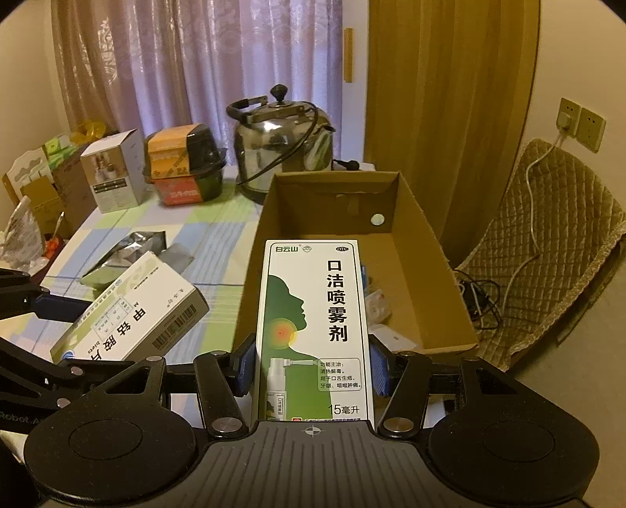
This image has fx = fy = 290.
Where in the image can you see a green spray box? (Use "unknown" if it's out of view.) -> <313, 328>
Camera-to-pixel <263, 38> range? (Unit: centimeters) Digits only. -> 111.6
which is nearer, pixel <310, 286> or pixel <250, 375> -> pixel <250, 375>
